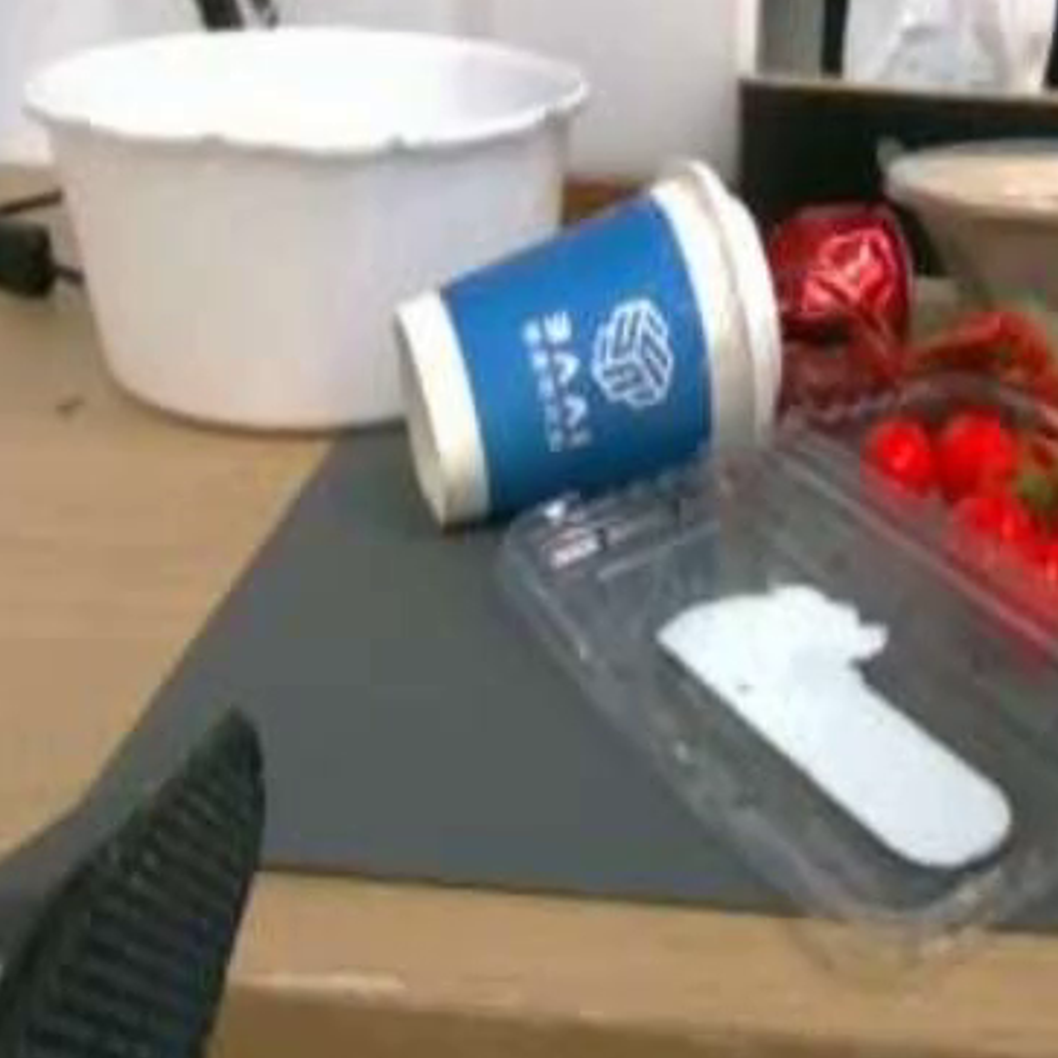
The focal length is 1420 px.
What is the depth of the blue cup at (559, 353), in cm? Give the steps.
Real size ≈ 12.2 cm
Opposite edges: (403, 402), (770, 287)
Size in the image = √((770 - 403)² + (402 - 287)²) = 385 px
Distance = focal length × real size / size in the image = 1420 × 12.2 / 385 = 45.0 cm
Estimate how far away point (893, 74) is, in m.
0.789
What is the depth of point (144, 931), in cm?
9.6
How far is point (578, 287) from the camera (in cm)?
45.4
